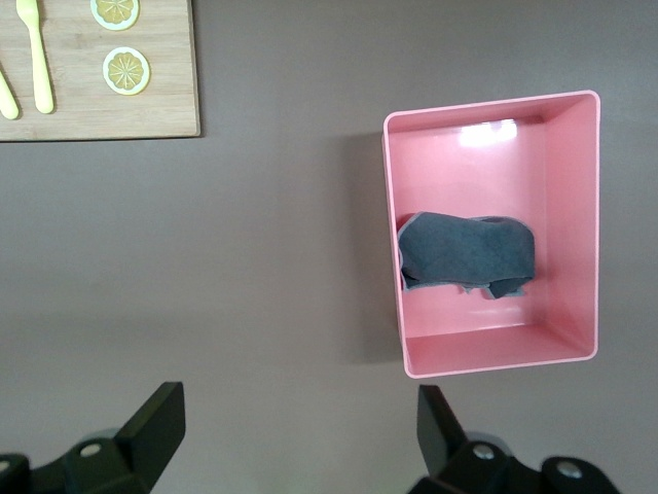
In the wrist camera's image, what's the vertical gap between the cloth at pixel column 465, row 252 and the gripper's pointing direction? I need it in mm. Roughly is fine.
12 mm up
Tell me the sideways distance I'd have to cover to line up with the cloth at pixel column 465, row 252. I need it in mm. Roughly is fine.
191 mm right
Along the gripper's forward direction, how far do the fingertips have left to the cloth at pixel column 465, row 252? I need it in mm. Roughly is fine.
around 365 mm
